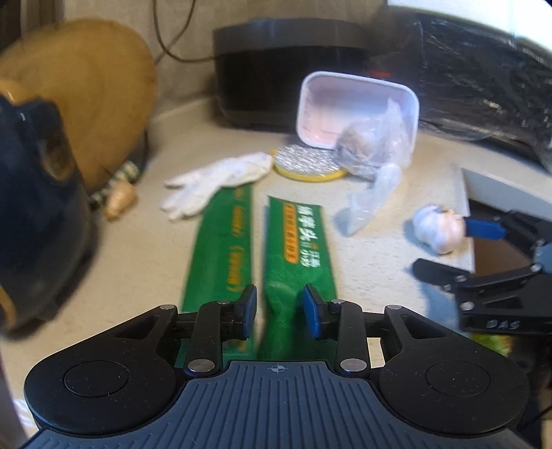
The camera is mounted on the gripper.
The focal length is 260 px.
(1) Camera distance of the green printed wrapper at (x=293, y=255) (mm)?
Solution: 191 millimeters
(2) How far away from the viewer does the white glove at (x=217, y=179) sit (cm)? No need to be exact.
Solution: 30 centimeters
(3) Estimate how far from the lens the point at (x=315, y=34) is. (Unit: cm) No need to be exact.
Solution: 33 centimeters
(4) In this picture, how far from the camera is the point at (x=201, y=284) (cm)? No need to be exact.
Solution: 19 centimeters
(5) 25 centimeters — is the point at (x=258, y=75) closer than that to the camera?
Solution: Nope
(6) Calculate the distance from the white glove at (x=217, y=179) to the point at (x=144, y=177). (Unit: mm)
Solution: 175 millimeters
